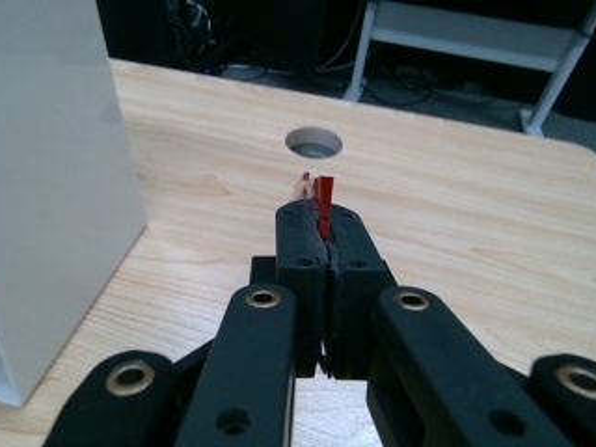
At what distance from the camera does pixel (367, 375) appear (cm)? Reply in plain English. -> Around 8.3 cm.
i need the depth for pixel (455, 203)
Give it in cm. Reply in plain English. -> 30.8 cm or so.
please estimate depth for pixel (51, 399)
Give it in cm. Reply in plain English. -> It's about 18.3 cm away.
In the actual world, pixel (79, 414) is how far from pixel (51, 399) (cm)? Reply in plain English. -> About 16.9 cm.
